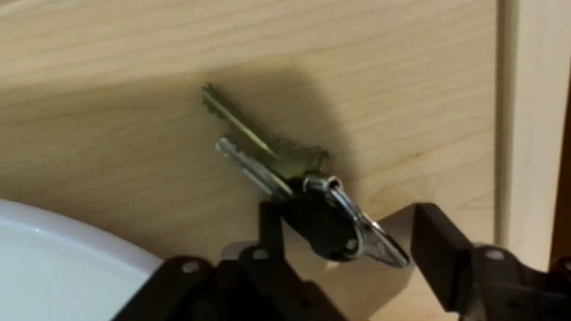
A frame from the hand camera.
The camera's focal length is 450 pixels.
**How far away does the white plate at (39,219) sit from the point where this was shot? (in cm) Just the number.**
14.4

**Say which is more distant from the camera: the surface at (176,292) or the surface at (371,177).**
surface at (371,177)

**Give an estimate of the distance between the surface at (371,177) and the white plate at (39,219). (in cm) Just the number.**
11.1

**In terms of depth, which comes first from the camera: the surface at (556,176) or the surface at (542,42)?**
surface at (542,42)

